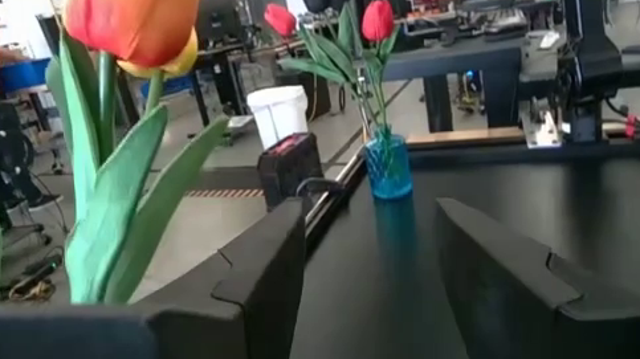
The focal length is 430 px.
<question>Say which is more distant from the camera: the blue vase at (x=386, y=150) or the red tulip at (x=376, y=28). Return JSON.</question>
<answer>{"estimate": "blue vase"}</answer>
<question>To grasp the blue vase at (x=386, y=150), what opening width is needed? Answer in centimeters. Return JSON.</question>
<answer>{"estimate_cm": 6}</answer>
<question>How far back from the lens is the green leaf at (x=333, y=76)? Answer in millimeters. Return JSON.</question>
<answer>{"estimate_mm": 602}</answer>
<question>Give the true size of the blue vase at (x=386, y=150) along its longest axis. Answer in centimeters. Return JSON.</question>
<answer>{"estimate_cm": 10}</answer>
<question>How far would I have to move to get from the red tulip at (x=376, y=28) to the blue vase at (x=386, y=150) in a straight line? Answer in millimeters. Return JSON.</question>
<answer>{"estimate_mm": 206}</answer>
